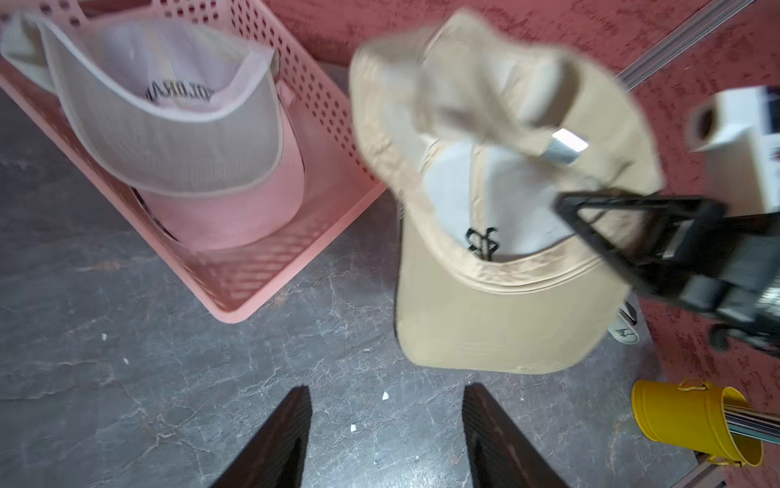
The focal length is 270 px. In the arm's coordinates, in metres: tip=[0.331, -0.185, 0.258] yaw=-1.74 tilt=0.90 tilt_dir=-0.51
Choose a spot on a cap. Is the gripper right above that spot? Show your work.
Cap: pixel (486, 303)
Going straight down, the gripper lands at: (302, 367)
Gap right in the image ≈ 0.112 m
Gap up in the image ≈ 0.046 m
Image right, in the arm's axes = (cos(yaw), sin(yaw)) = (cos(-1.74), sin(-1.74)) = (-0.168, -0.986)
Image up, in the arm's axes = (-sin(yaw), cos(yaw)) = (0.986, -0.168)
Move = gap right × image right + gap up × image up = 0.112 × (-0.168, -0.986) + 0.046 × (0.986, -0.168) = (0.027, -0.118) m
New position = tip + move = (0.331, -0.185) + (0.027, -0.118) = (0.358, -0.303) m
Distance to move = √(0.027² + (-0.118)²) = 0.121 m
Lined up (within 0.02 m)? 0.121 ≥ 0.02, so no
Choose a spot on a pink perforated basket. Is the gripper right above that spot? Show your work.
Pink perforated basket: pixel (252, 301)
Going straight down, the gripper lands at: (302, 367)
Gap right in the image ≈ -0.057 m
Gap up in the image ≈ 0.054 m
Image right, in the arm's axes = (cos(yaw), sin(yaw)) = (cos(-1.74), sin(-1.74)) = (-0.168, -0.986)
Image up, in the arm's axes = (-sin(yaw), cos(yaw)) = (0.986, -0.168)
Move = gap right × image right + gap up × image up = -0.057 × (-0.168, -0.986) + 0.054 × (0.986, -0.168) = (0.063, 0.047) m
New position = tip + move = (0.331, -0.185) + (0.063, 0.047) = (0.394, -0.138) m
Distance to move = √(0.063² + 0.047²) = 0.079 m
Lined up (within 0.02 m)? 0.079 ≥ 0.02, so no
